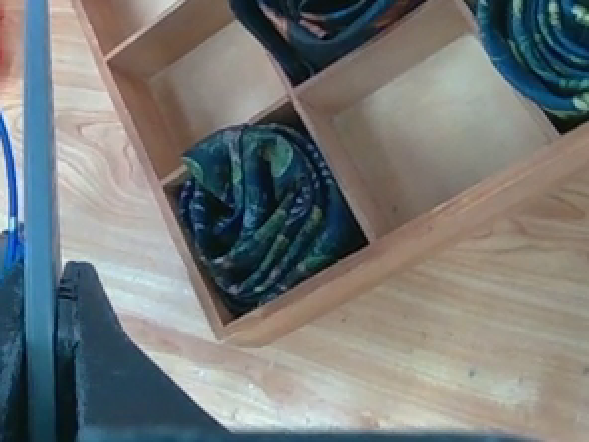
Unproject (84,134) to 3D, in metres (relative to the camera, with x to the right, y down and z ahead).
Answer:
(-0.133, -0.055, 0.529)

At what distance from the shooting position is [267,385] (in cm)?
45.5

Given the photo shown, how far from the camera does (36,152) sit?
0.363 ft

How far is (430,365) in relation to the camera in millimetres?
427

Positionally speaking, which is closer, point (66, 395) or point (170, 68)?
point (66, 395)

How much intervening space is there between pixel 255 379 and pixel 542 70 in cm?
20.4

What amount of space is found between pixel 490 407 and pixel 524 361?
0.083 feet

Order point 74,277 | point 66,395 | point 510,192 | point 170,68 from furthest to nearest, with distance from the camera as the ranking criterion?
point 170,68 > point 510,192 > point 74,277 > point 66,395

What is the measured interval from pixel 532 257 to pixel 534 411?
0.066 m

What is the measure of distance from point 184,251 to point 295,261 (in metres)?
0.058

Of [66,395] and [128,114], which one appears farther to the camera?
[128,114]

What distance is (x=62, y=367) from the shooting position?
0.096 metres

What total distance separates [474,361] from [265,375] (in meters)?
0.103

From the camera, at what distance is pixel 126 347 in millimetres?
102

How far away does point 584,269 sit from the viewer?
0.410m

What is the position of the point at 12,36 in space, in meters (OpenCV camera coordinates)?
(-0.195, -0.128, 0.567)

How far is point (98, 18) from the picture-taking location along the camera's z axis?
0.498m

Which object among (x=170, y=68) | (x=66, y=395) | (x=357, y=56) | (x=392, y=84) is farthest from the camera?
(x=170, y=68)

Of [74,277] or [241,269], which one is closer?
[74,277]

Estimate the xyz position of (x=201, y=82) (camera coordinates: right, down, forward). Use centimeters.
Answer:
(-5.4, -8.0, 49.5)

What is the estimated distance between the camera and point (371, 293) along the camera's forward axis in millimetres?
443

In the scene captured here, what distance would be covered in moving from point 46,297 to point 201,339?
373mm

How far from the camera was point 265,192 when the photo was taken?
401 mm
